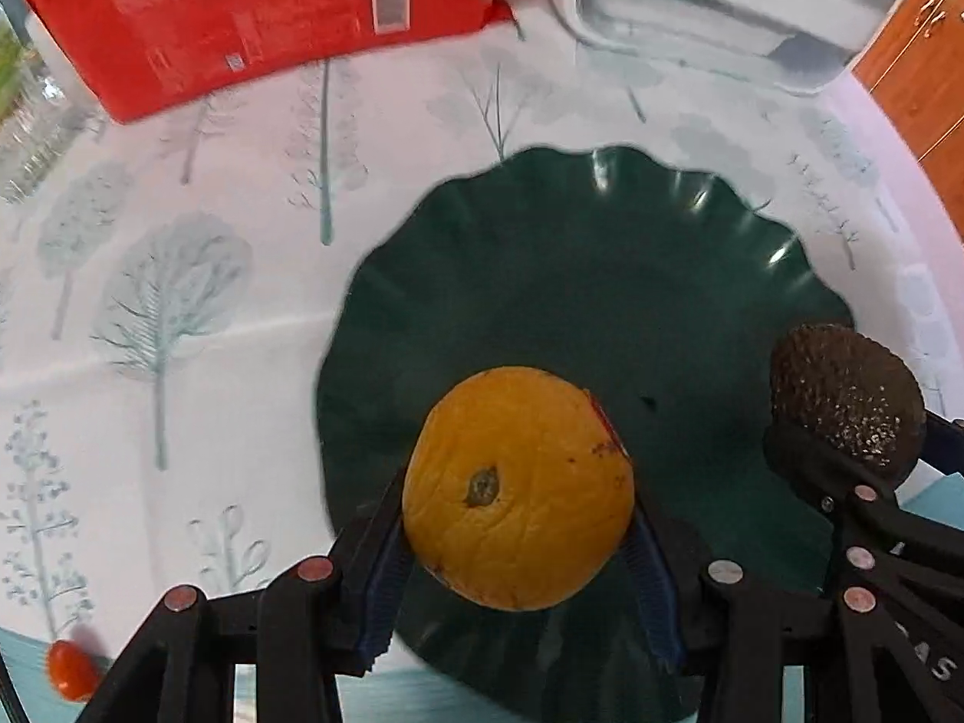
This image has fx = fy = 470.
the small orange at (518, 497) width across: 47 mm
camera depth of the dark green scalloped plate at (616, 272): 198 mm
